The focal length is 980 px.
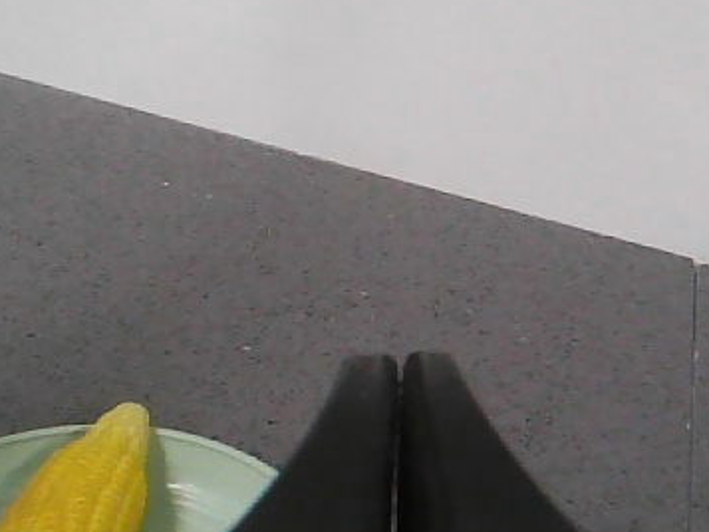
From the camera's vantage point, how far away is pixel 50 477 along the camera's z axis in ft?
1.138

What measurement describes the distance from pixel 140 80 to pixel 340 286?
10.15 inches

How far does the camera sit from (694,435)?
462mm

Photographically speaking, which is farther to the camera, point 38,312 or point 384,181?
point 384,181

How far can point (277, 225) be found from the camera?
0.589 m

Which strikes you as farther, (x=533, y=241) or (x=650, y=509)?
(x=533, y=241)

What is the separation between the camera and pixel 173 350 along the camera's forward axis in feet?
1.577

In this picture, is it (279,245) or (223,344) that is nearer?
(223,344)

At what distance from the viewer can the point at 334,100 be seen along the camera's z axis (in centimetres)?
65.3

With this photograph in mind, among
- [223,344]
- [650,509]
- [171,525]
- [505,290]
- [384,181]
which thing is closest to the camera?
[171,525]

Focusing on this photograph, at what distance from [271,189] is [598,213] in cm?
21.1

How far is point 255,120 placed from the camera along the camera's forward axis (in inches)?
26.84

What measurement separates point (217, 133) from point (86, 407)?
0.295 metres

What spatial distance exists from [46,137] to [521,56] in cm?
31.6

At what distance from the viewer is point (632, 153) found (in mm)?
600

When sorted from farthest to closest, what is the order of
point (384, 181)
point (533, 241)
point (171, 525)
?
point (384, 181) → point (533, 241) → point (171, 525)

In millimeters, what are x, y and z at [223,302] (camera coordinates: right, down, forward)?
(-68, 19, 517)

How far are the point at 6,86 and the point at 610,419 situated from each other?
49.7 centimetres

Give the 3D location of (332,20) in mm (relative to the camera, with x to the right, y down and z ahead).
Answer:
(-15, -159, 626)

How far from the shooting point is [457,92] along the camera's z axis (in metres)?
0.620

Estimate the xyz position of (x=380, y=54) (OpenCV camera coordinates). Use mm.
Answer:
(16, -137, 626)

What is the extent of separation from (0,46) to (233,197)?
9.63 inches

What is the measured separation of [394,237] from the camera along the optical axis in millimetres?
591
